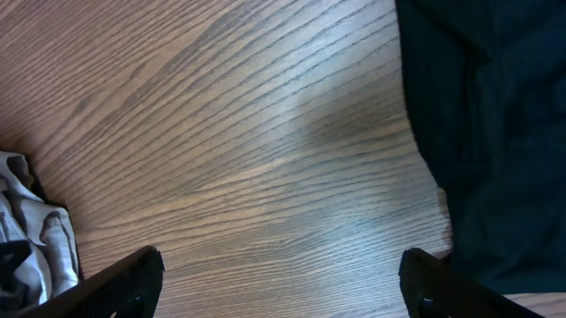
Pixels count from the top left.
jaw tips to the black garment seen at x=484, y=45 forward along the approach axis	97 millimetres
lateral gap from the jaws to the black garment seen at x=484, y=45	right 111 millimetres
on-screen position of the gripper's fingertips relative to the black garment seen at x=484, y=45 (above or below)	below
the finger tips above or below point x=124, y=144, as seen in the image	below
